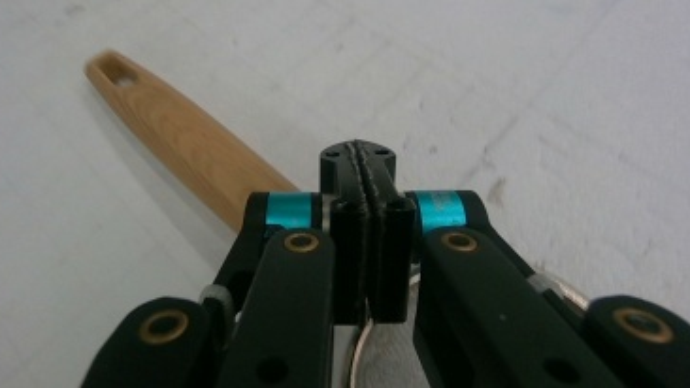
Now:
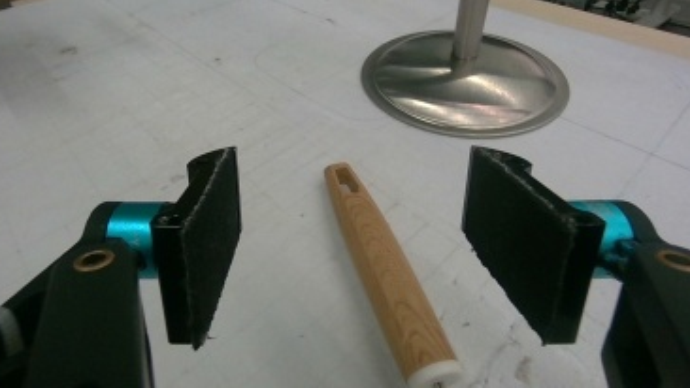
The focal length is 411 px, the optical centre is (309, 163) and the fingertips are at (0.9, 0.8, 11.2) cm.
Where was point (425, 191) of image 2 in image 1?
[386, 5]
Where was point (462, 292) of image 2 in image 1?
[429, 115]
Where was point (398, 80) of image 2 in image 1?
out of view
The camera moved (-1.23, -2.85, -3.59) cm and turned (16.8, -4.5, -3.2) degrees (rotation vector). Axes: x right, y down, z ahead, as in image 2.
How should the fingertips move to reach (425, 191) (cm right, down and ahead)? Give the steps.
In image 1: (386, 5)
Lens distortion: small
Corrected for the turn = (386, 5) rotated by (-16.8, 4.5, 3.2) degrees = (419, 136)
Disparity in y = 136 − 191 = -55 px
Pixels from centre = 136 − 163 = -27 px
Depth = (focal length × move down − pixels from centre × move ahead) ÷ disparity = (411 × (-2.85) − (-27) × (-3.59)) ÷ (-55) = (-1171.35 − 96.93) ÷ (-55) = -1268.28 ÷ (-55) = 23.1 cm
Right of the camera = (x − centre x) × depth ÷ focal length = (425 − 309) × 23.1 ÷ 411 = 6.5 cm
Down from the camera = (y − centre y) × depth ÷ focal length = (191 − 163) × 23.1 ÷ 411 = 1.6 cm
Offset = (right, down, depth) − fingertips = (6.5, 1.6, 23.1) − (0.9, 0.8, 11.2) = (5.6, 0.8, 11.9) cm
Between the fingers? no
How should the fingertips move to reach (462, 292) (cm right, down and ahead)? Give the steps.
In image 1: (429, 115)
Lens distortion: small
Corrected for the turn = (429, 115) rotated by (-16.8, 4.5, 3.2) degrees = (466, 245)
Disparity in y = 245 − 292 = -47 px
Pixels from centre = 245 − 163 = 82 px
Depth = (focal length × move down − pixels from centre × move ahead) ÷ disparity = (411 × (-2.85) − 82 × (-3.59)) ÷ (-47) = (-1171.35 − (-294.38)) ÷ (-47) = -876.97 ÷ (-47) = 18.7 cm
Right of the camera = (x − centre x) × depth ÷ focal length = (462 − 309) × 18.7 ÷ 411 = 7.0 cm
Down from the camera = (y − centre y) × depth ÷ focal length = (292 − 163) × 18.7 ÷ 411 = 5.9 cm
Offset = (right, down, depth) − fingertips = (7.0, 5.9, 18.7) − (0.9, 0.8, 11.2) = (6.1, 5.1, 7.5) cm
Between the fingers? no
